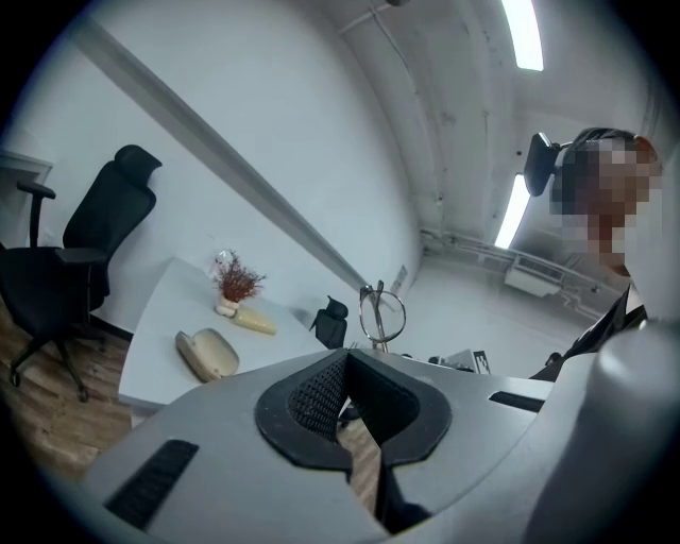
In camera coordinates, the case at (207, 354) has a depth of 0.33m.
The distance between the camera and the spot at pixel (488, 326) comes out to 2.30m.
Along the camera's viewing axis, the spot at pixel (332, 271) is 1.81m out.
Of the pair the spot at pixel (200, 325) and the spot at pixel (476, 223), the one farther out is the spot at pixel (476, 223).
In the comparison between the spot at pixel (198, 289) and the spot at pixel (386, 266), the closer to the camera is the spot at pixel (198, 289).
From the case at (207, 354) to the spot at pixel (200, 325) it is 0.18m.
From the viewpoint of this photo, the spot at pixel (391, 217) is 2.09m away.
